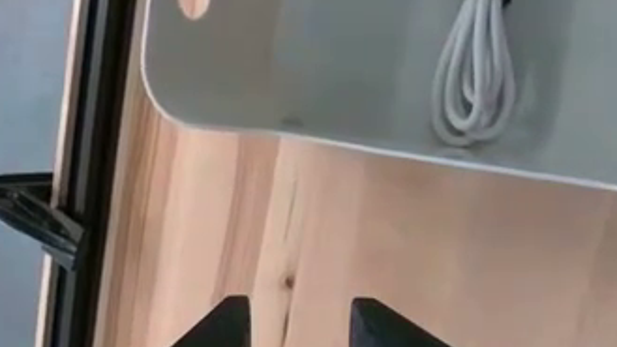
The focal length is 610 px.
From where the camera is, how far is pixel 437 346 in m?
0.084

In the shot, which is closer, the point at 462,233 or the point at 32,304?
the point at 462,233

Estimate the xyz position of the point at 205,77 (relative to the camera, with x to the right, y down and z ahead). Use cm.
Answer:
(-3.9, -3.6, 23.0)

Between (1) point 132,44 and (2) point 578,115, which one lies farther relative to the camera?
(1) point 132,44

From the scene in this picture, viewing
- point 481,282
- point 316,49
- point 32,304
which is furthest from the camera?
point 32,304

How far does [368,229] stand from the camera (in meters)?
0.262

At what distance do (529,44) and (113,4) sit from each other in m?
0.195

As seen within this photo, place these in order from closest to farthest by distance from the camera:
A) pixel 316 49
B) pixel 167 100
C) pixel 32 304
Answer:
1. pixel 167 100
2. pixel 316 49
3. pixel 32 304

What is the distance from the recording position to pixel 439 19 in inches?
9.66

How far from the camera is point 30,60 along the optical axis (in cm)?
154.0

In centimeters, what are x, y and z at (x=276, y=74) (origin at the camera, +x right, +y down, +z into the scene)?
(-1.4, -4.2, 26.7)

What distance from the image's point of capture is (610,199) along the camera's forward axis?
225mm

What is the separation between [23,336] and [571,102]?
1650mm

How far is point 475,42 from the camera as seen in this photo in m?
0.226

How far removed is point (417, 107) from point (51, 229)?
191mm

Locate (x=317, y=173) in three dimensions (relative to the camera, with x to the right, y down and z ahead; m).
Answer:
(0.003, 0.000, 0.273)

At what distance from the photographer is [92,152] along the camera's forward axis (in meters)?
0.309

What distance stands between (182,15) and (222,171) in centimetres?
8.9

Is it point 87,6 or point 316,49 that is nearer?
point 316,49

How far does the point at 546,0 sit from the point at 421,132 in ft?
0.205

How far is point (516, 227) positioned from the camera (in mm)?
238

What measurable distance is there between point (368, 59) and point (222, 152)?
0.274 ft

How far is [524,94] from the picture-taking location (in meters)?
0.233
